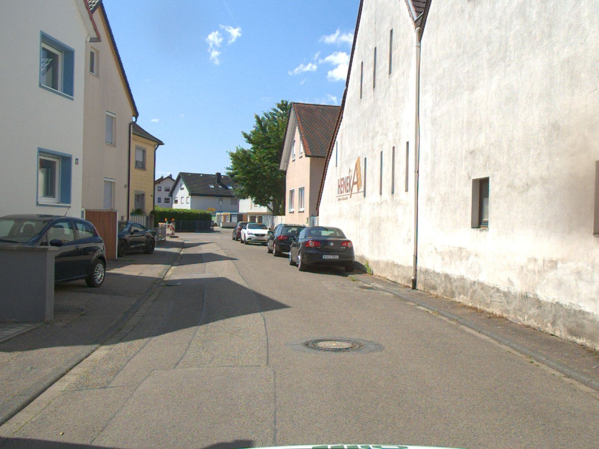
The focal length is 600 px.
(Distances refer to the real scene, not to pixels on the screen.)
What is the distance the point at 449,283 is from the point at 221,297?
4.75 meters

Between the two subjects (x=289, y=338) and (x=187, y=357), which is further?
(x=289, y=338)

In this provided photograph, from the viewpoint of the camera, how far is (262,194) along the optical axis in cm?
5230

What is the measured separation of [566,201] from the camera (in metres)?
8.39

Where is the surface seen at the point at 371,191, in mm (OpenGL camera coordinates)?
(2282, 1010, -19045)

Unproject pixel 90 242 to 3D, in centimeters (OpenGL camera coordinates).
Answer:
(-443, -36, -1304)

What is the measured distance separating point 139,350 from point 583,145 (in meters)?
6.37

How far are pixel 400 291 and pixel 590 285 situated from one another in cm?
633

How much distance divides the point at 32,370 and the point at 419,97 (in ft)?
35.3

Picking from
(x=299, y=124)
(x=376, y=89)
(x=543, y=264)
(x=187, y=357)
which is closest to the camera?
(x=187, y=357)

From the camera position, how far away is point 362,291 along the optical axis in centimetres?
1400

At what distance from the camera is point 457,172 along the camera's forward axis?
479 inches

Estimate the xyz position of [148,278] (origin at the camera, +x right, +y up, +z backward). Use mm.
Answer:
(-3989, -1371, -16232)

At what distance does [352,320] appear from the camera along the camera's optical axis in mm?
9292

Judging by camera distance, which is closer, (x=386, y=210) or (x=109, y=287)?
(x=109, y=287)

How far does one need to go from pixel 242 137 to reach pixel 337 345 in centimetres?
4490

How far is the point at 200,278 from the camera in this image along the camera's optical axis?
16600mm

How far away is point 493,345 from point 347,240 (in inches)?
443

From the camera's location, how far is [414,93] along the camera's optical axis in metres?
15.0

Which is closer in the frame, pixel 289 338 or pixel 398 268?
pixel 289 338

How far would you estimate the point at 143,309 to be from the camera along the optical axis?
11.2 m

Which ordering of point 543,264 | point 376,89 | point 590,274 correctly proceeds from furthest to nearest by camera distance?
point 376,89 > point 543,264 > point 590,274

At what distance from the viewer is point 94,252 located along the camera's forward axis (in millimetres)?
13183
